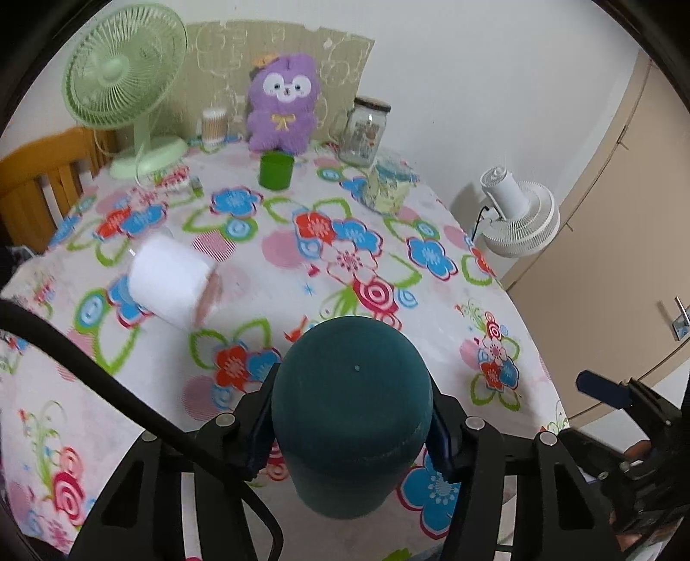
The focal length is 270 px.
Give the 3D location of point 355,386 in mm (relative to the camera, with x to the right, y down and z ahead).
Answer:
(2, 25, 76)

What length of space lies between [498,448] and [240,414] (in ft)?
0.276

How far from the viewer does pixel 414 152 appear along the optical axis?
64.1 cm

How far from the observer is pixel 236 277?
0.258 m

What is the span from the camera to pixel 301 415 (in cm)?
7.0

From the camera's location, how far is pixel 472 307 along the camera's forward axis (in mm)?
322

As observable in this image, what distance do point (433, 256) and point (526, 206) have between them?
0.528 m

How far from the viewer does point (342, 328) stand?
9.2 cm

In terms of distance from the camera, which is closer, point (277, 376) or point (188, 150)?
point (277, 376)

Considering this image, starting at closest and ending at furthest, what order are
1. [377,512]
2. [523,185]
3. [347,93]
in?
[377,512], [347,93], [523,185]

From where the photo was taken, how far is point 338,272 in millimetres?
298

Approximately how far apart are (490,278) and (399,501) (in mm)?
346

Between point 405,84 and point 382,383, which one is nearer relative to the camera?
point 382,383

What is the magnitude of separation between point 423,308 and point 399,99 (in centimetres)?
54.3

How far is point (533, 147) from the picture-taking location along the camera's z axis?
0.665 metres

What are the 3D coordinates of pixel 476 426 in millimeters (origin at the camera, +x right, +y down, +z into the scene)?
(43, 42, 73)

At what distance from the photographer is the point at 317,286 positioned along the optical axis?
0.277 meters

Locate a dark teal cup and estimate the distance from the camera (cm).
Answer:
[352,410], 7.1 cm
